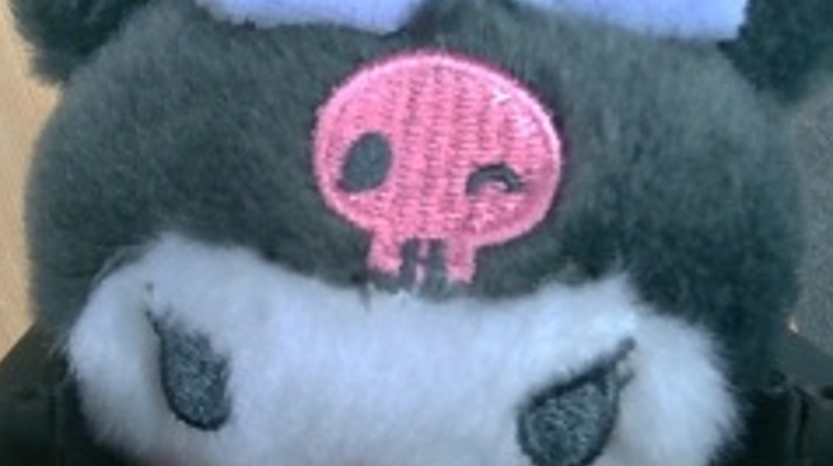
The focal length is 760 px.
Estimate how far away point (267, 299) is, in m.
0.064
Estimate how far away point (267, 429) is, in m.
0.067
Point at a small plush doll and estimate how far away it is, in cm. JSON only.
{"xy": [418, 225], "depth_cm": 6.0}
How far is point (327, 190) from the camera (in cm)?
6.0
